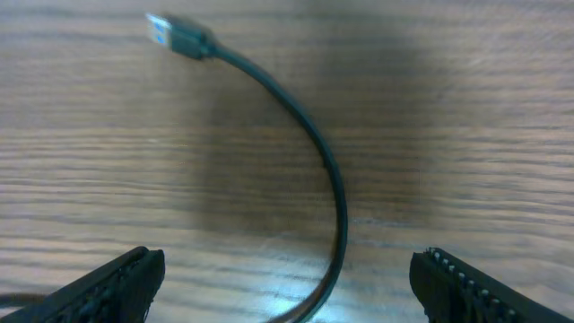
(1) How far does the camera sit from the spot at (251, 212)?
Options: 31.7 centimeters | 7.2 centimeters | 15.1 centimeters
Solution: 15.1 centimeters
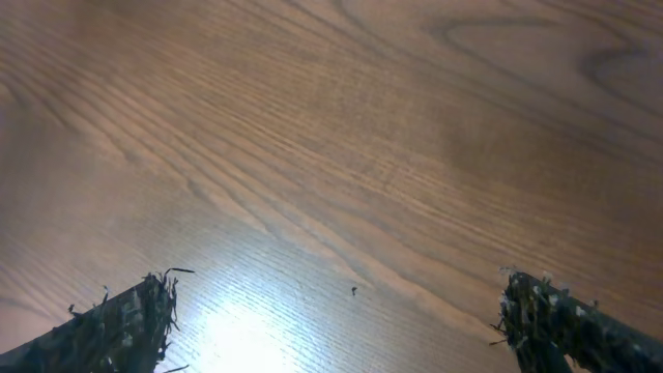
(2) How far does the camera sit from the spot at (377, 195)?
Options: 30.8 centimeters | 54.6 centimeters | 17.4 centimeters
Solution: 30.8 centimeters
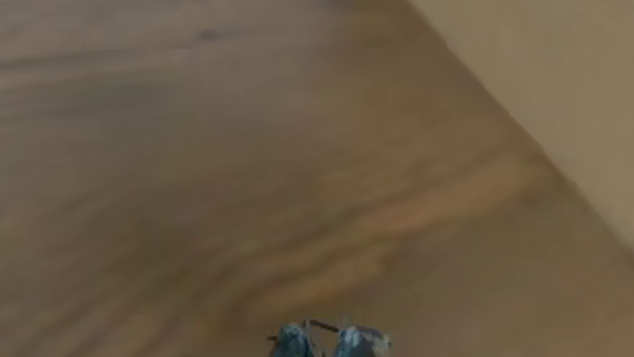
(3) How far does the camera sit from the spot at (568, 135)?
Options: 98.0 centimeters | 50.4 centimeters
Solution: 50.4 centimeters
